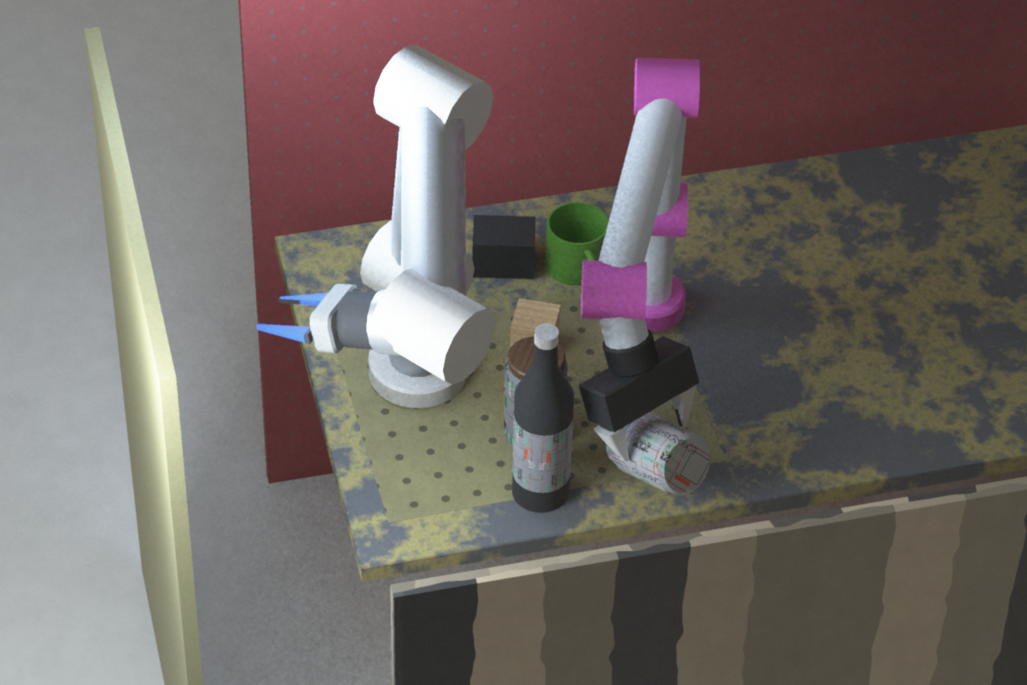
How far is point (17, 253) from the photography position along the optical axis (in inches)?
210.08

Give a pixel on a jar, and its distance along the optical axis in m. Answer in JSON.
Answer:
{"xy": [664, 455], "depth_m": 3.938}

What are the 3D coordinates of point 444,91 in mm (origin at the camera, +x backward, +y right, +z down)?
(-3817, -85, -312)

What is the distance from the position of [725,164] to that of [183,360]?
103.8cm

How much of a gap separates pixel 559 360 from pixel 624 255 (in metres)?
0.205

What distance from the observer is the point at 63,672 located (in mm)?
4705

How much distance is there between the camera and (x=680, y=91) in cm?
392.1

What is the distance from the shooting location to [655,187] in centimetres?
390.7

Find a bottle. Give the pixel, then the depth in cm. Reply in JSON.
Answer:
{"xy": [542, 429], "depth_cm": 391.2}

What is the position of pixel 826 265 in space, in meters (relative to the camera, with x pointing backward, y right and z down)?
(-4.360, 0.444, -0.110)

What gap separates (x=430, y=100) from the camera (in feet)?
12.530

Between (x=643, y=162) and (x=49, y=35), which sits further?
(x=49, y=35)

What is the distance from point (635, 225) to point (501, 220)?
459mm

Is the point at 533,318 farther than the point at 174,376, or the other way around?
the point at 533,318

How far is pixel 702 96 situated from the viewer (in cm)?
458.7

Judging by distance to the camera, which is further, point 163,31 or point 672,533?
point 163,31

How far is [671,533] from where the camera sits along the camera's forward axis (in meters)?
4.921

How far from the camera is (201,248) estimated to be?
17.561 ft

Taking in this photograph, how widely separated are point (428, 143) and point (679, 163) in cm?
41.5
